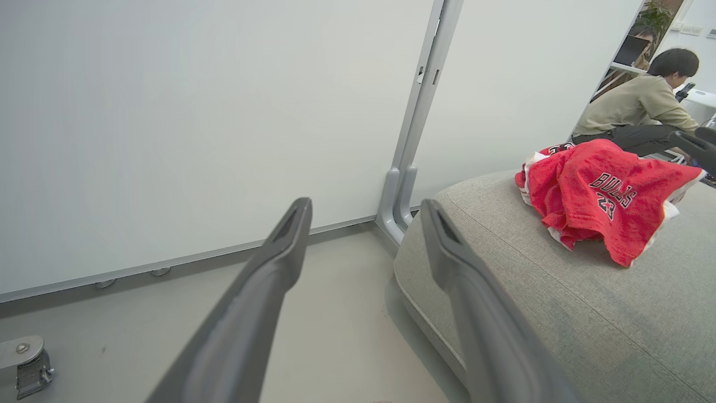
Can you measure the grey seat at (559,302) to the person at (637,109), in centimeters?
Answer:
Around 189.9 centimeters.
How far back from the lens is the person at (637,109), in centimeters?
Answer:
Maybe 147.2 centimeters.
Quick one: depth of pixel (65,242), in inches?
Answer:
Maybe 18.2 inches.
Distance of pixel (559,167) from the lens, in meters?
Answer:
0.410 meters from the camera.
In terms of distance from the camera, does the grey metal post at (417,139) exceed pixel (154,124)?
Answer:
Yes
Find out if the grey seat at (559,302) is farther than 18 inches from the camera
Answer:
No
